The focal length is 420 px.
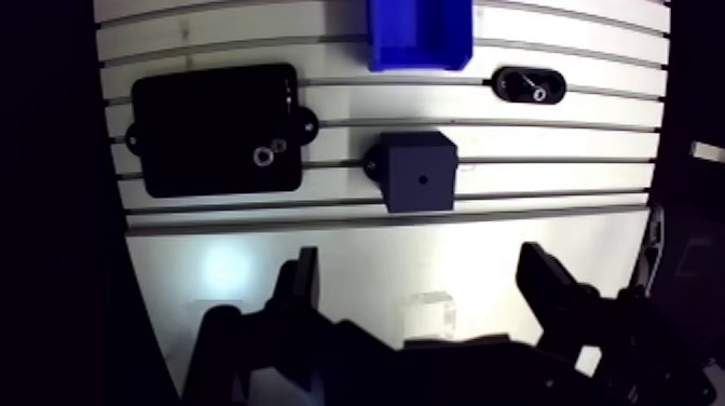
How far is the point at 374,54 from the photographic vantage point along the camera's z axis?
0.386m

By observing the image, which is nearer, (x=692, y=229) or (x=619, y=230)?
(x=619, y=230)

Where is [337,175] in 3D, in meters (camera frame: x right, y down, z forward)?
(-0.012, -0.039, 0.508)

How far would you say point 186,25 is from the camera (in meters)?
0.422

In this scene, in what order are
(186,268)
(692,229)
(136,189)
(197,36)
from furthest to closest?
(692,229)
(186,268)
(136,189)
(197,36)

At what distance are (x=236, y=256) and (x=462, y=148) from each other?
32.1 centimetres

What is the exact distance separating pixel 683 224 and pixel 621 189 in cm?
185.8

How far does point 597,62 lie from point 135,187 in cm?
64.1

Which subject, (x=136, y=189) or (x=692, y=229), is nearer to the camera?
(x=136, y=189)

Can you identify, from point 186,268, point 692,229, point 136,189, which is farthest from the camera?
point 692,229

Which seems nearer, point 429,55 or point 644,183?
point 429,55

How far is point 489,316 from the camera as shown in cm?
60.0

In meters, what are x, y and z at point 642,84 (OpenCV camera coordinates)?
(0.433, -0.180, 0.474)

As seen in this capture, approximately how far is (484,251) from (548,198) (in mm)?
120

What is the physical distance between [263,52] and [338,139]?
0.448 ft

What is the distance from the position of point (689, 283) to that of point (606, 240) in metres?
2.254

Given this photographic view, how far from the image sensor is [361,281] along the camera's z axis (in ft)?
1.829

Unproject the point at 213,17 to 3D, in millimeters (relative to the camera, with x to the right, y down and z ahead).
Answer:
(-153, -217, 422)

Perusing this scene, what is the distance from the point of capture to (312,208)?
523mm

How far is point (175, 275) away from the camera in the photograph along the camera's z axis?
21.10 inches

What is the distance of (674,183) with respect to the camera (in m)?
1.619

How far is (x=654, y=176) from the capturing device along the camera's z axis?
0.546m

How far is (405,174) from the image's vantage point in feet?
1.431
